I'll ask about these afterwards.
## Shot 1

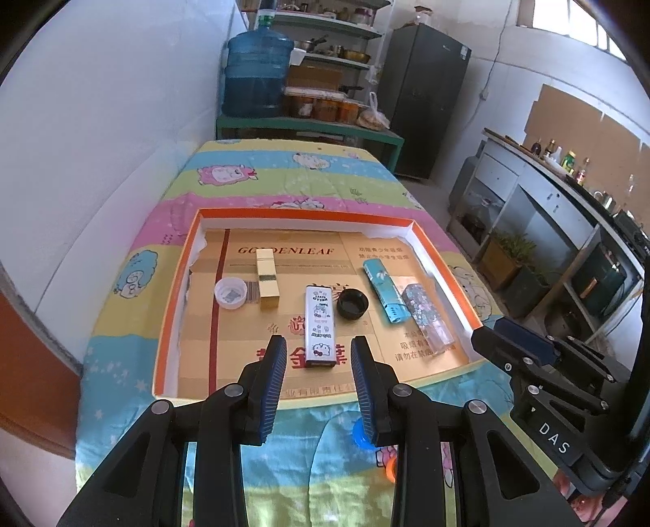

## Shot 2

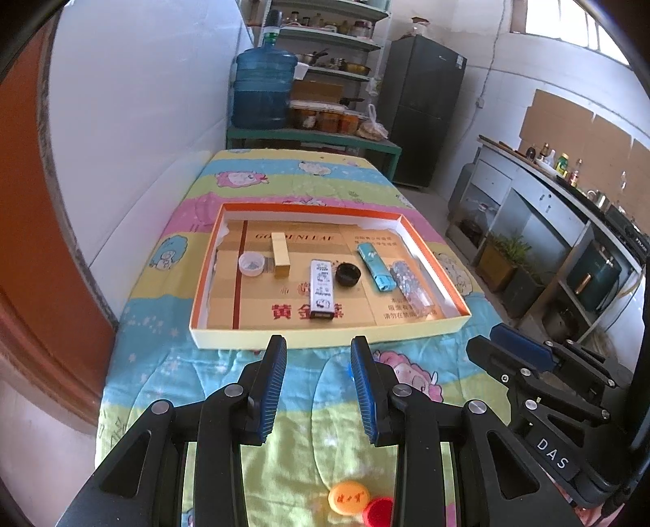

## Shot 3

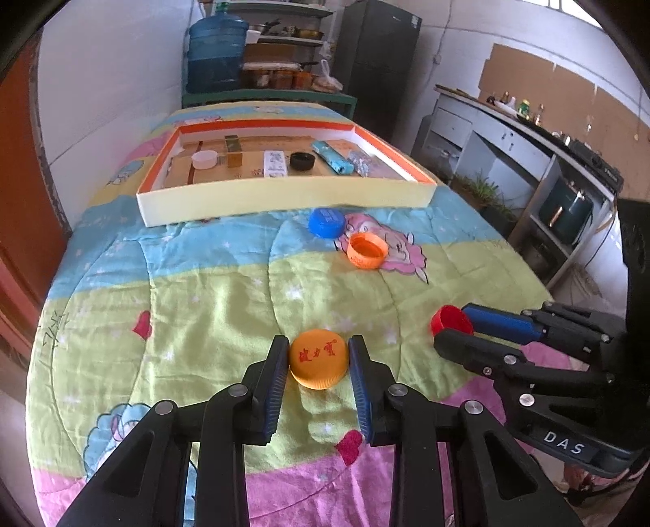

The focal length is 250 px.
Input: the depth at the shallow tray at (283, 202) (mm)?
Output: 209
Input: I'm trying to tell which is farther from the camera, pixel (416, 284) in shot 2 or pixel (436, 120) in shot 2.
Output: pixel (436, 120) in shot 2
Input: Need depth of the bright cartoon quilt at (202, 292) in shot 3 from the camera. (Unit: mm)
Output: 145
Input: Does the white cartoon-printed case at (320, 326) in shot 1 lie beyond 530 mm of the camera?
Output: No
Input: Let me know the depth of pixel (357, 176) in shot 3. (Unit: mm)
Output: 294
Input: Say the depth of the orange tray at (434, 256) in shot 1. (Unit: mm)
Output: 306
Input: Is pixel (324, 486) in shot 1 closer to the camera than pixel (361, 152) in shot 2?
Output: Yes
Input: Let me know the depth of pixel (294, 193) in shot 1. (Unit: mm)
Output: 405
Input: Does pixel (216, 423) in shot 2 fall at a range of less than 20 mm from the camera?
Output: No
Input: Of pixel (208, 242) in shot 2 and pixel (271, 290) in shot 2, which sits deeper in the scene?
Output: pixel (208, 242) in shot 2
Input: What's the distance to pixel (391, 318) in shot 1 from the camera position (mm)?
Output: 244
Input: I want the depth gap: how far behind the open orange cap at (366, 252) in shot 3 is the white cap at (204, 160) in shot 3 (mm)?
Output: 45
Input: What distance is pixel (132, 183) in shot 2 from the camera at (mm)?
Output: 224
